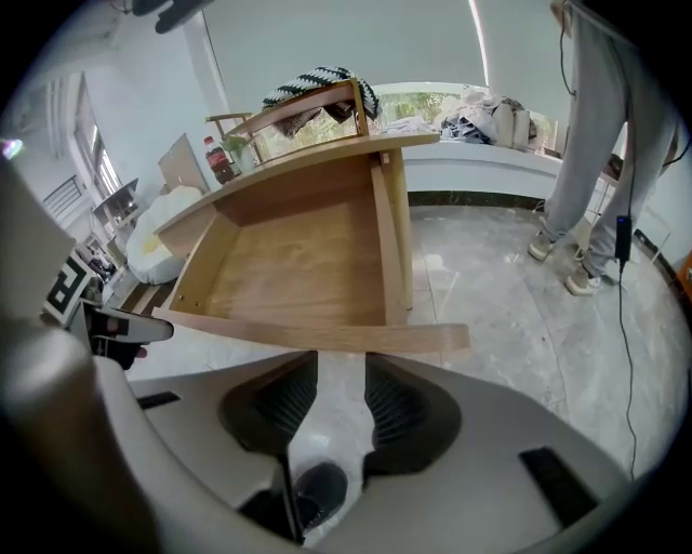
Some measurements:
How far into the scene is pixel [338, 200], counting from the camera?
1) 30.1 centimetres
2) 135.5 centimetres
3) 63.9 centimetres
1

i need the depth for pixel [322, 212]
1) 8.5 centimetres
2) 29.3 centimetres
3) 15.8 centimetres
2

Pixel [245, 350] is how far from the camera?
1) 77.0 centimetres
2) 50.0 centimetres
2

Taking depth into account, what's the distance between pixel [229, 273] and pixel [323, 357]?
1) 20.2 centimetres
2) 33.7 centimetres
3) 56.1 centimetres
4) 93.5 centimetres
2

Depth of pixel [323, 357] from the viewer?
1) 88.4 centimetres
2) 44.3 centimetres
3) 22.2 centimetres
2

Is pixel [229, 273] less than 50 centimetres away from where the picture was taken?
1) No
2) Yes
2

